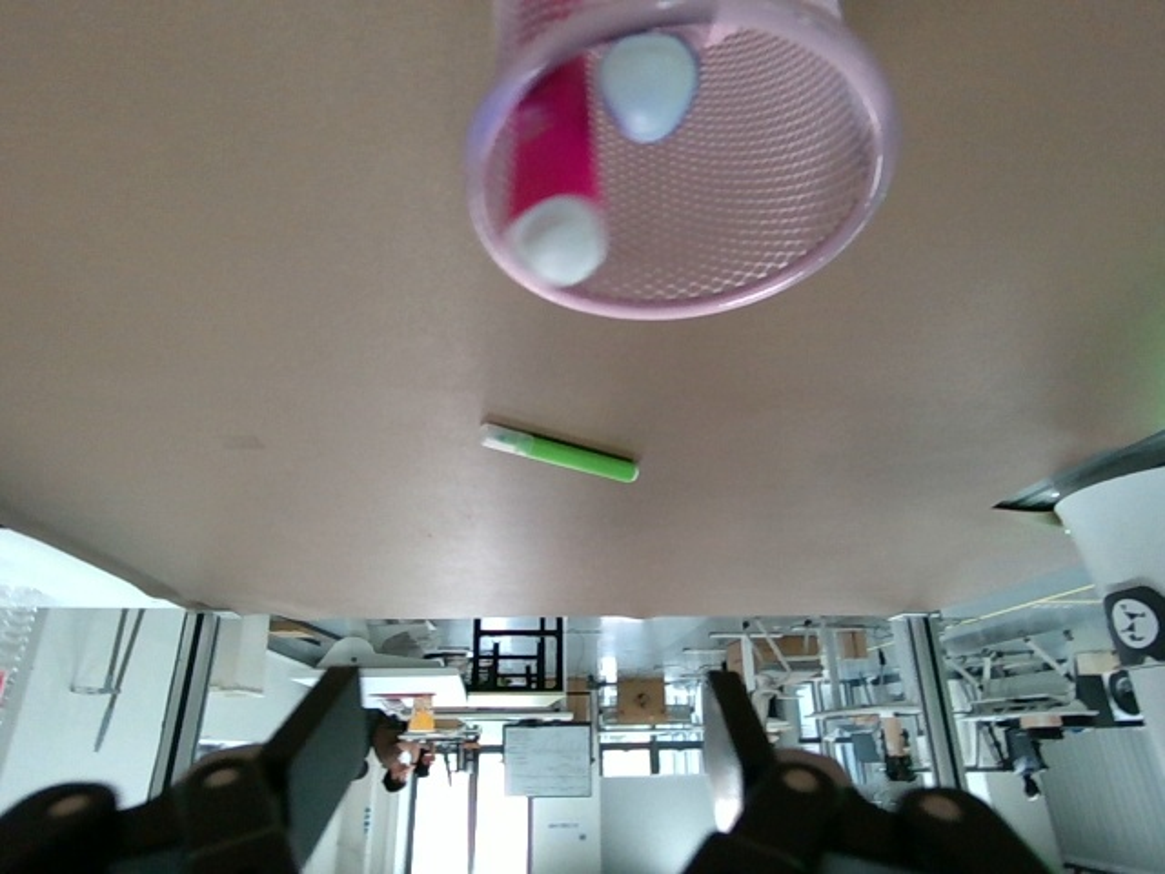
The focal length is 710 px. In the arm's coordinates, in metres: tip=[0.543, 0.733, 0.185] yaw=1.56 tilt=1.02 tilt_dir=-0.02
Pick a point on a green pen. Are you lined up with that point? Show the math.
Green pen: at (499, 437)
Where the gripper would land if it went straight down: (553, 113)
Error right in the picture ≈ -0.048 m
Error up in the picture ≈ -0.261 m
Picture right, in the arm's axes = (cos(yaw), sin(yaw)) = (cos(1.56), sin(1.56)) = (0.011, 1.000)
Picture up, in the arm's axes = (-sin(yaw), cos(yaw)) = (-1.000, 0.011)
Move = error right * picture right + error up * picture up = -0.048 * (0.011, 1.000) + (-0.261) * (-1.000, 0.011) = (0.260, -0.051) m
Goal = tip + move = (0.543, 0.733) + (0.260, -0.051) = (0.803, 0.682) m
Length of the move = sqrt(0.260^2 + (-0.051)^2) = 0.265 m
Lined up (within 0.02 m)? 0.265 >= 0.02, so no
